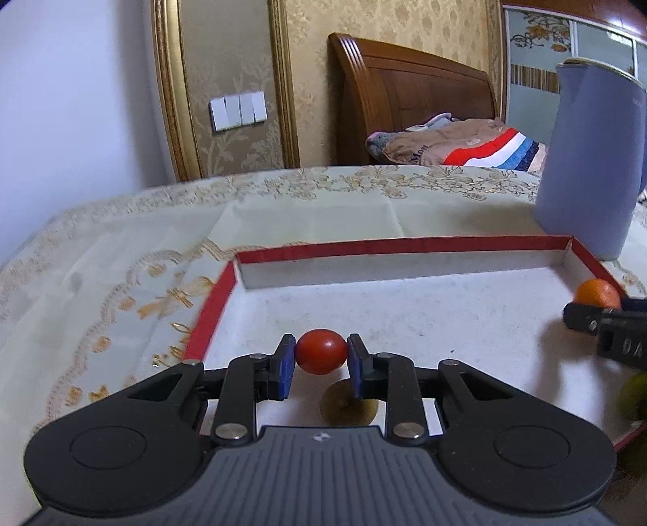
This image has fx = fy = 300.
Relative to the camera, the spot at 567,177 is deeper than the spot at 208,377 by 0.161m.
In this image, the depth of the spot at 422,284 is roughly 0.233m.
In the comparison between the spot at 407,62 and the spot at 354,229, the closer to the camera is the spot at 354,229.
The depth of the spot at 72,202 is 0.592m.
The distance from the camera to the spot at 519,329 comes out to 0.184m.
